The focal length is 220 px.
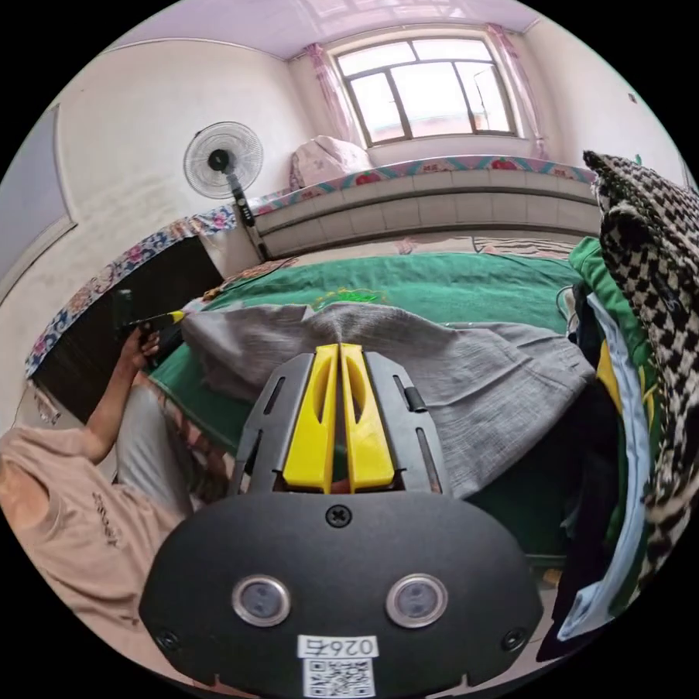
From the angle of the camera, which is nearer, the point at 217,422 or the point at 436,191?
the point at 217,422

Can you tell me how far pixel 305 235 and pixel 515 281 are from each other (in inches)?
78.41

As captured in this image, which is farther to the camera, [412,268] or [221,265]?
[221,265]

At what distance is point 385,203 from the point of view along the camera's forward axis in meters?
1.629

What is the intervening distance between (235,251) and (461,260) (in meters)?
2.203

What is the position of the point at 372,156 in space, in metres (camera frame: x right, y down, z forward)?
(0.443, -3.614, 3.179)

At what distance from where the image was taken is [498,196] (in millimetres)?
1254

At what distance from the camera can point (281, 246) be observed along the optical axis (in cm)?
221.7

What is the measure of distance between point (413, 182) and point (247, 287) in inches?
60.16

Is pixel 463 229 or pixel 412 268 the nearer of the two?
pixel 412 268

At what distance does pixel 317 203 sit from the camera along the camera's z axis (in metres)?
1.781

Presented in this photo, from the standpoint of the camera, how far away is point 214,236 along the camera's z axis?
1.781 meters

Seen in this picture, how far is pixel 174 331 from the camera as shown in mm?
1104

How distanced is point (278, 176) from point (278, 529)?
3.745 meters

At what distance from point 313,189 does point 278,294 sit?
1.277 meters

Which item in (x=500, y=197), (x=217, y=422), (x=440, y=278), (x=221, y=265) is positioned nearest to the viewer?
(x=217, y=422)

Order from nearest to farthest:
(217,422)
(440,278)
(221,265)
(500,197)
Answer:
(217,422), (440,278), (500,197), (221,265)

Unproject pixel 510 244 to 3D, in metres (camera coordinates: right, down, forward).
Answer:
(0.839, -0.549, 0.884)

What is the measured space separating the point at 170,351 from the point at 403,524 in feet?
4.967

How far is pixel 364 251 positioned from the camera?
1.241 meters

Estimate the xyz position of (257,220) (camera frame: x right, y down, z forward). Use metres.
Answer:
(-1.002, -1.412, 2.035)

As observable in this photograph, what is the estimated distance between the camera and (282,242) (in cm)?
218.0

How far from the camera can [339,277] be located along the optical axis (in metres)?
1.014
